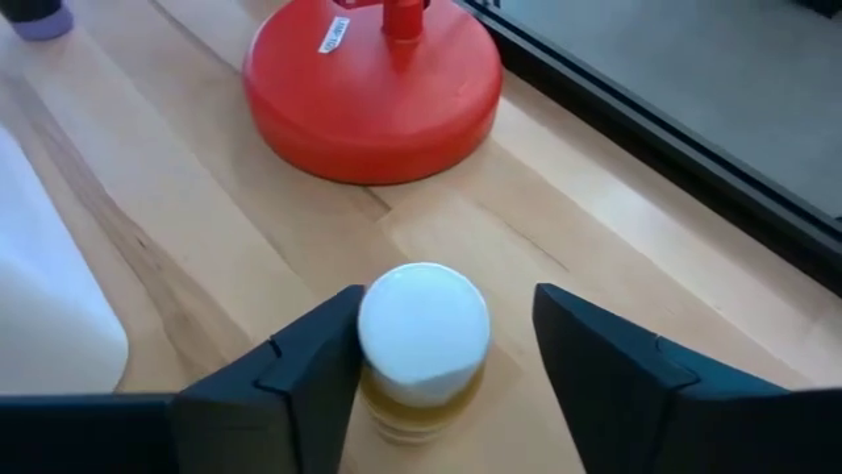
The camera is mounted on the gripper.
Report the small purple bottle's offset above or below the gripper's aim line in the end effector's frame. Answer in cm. Up: 8.4 cm.
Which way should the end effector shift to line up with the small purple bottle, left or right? Left.
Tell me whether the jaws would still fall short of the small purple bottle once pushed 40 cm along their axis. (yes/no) No.
